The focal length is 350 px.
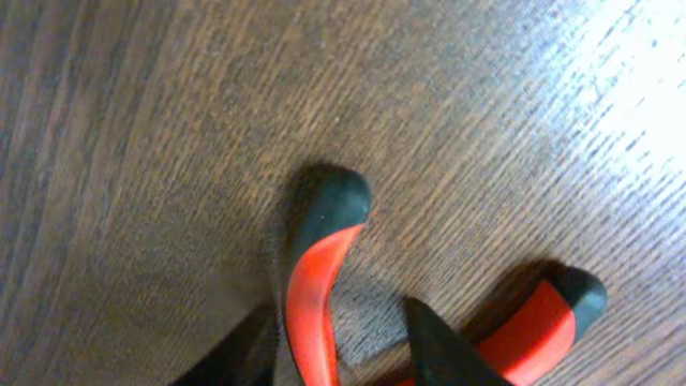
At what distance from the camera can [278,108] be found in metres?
0.075

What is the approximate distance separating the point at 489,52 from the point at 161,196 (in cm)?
8.1

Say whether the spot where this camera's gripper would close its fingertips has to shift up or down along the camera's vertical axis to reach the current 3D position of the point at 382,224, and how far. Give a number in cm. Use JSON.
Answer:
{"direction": "up", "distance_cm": 2.7}

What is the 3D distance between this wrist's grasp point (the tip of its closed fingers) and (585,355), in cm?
7.4

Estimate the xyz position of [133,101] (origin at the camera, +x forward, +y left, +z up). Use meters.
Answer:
(0.075, 0.045, 0.020)

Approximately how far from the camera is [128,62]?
72mm

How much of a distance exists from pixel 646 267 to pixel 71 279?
15.3 cm

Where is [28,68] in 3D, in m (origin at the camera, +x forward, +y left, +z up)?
(0.073, 0.066, 0.026)

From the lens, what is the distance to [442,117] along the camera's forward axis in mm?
76

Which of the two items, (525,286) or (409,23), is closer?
(409,23)

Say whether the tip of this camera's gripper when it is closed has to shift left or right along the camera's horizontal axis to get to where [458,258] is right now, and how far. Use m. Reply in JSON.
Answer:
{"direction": "right", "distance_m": 0.031}

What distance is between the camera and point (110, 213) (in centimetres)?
8.6

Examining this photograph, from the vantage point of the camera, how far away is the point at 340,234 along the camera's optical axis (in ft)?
0.255

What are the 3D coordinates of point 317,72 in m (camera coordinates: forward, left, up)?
(0.072, 0.005, 0.025)

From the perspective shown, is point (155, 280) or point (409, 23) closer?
point (409, 23)

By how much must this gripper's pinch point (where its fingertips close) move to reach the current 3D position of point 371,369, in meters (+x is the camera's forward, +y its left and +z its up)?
(0.010, -0.010, -0.019)

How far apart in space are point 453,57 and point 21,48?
8.9 centimetres

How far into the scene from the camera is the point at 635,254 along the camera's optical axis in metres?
0.088

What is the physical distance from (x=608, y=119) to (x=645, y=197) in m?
0.023

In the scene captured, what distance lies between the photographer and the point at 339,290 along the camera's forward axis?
0.094 metres

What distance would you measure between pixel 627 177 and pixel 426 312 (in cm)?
5.7

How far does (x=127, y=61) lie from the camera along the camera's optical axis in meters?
0.072

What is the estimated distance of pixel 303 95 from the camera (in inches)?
2.92
